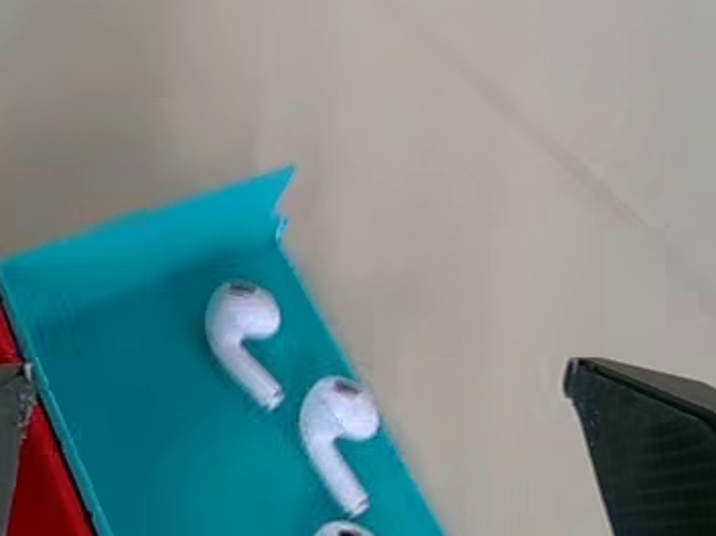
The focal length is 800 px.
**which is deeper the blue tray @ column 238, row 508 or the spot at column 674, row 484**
the blue tray @ column 238, row 508

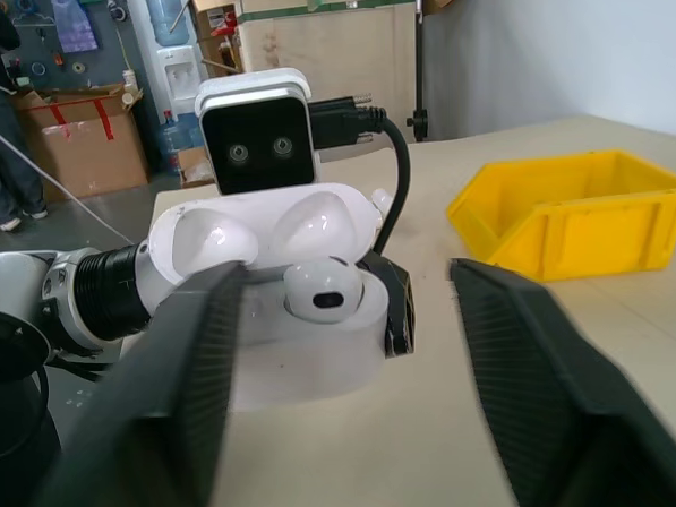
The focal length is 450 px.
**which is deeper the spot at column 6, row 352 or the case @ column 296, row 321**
the spot at column 6, row 352

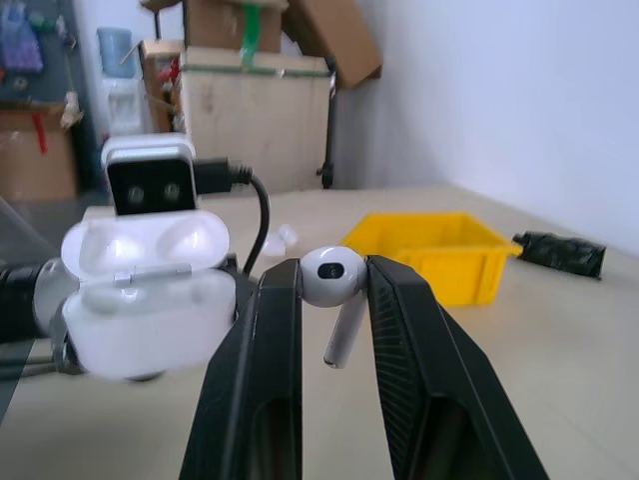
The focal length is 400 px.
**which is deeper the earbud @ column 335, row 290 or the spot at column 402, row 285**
the earbud @ column 335, row 290

